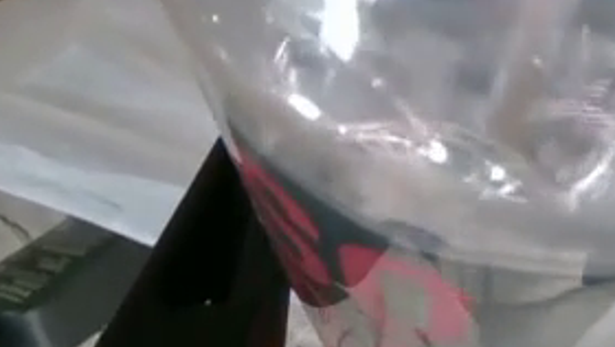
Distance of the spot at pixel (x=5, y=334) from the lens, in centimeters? 34.5 cm
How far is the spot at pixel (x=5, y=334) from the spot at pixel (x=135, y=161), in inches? 5.9 in
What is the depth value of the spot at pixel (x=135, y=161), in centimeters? 24.3 cm
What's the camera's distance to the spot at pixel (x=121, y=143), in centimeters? 24.7 cm
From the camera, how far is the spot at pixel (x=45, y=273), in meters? 0.359 m
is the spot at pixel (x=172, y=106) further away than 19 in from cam no
